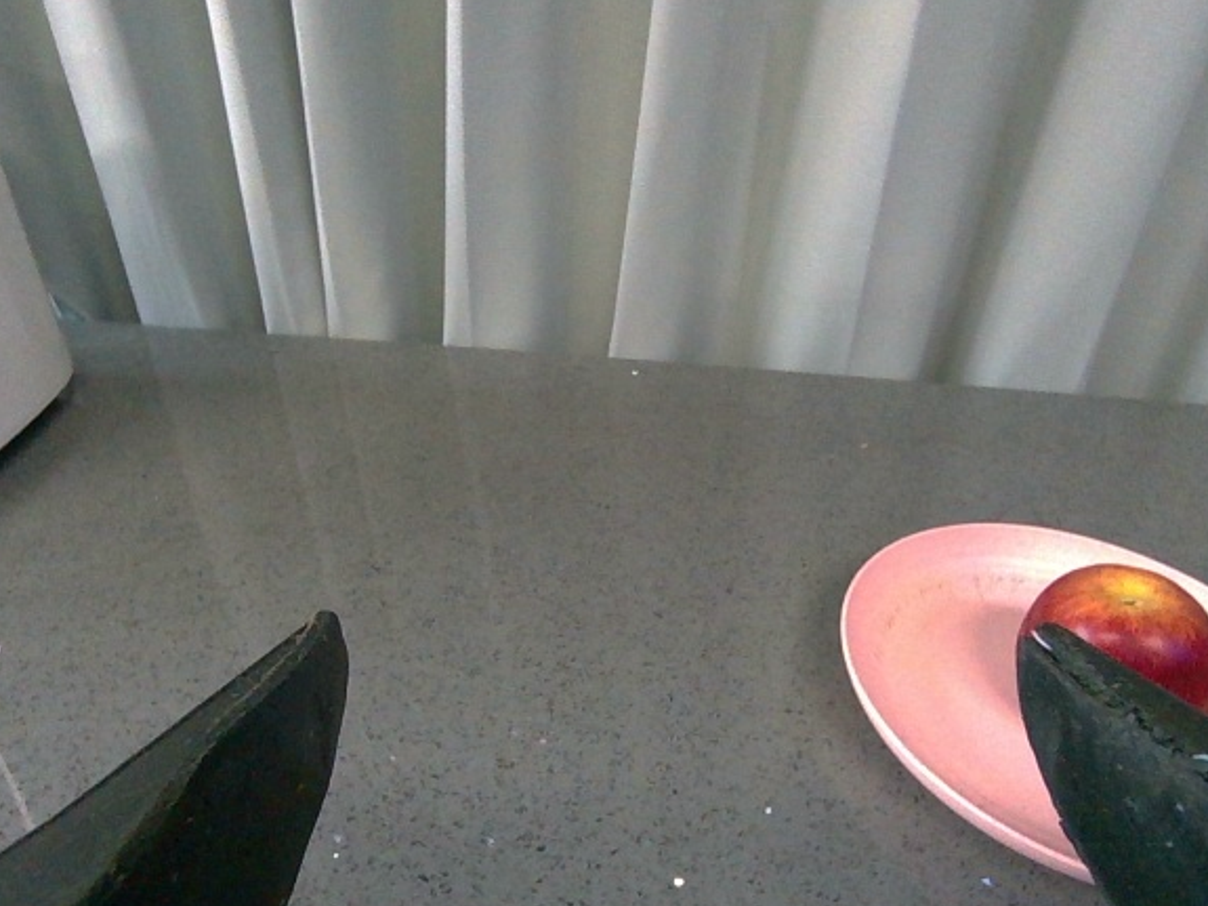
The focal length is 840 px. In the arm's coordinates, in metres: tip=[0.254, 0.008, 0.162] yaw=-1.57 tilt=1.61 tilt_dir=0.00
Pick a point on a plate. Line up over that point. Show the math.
Plate: at (935, 661)
Spot straight below the gripper: below the picture
Gap right in the picture ≈ 0.172 m
Gap up in the picture ≈ 0.250 m
Picture right, in the arm's axes = (cos(yaw), sin(yaw)) = (cos(-1.57), sin(-1.57)) = (0.001, -1.000)
Picture up, in the arm's axes = (-sin(yaw), cos(yaw)) = (1.000, 0.001)
Move = gap right × picture right + gap up × picture up = 0.172 × (0.001, -1.000) + 0.250 × (1.000, 0.001) = (0.250, -0.172) m
Goal = tip + move = (0.254, 0.008) + (0.250, -0.172) = (0.504, -0.164) m
Length of the move = √(0.250² + (-0.172)²) = 0.303 m
Already lined up (within 0.02 m)? 0.303 ≥ 0.02, so no
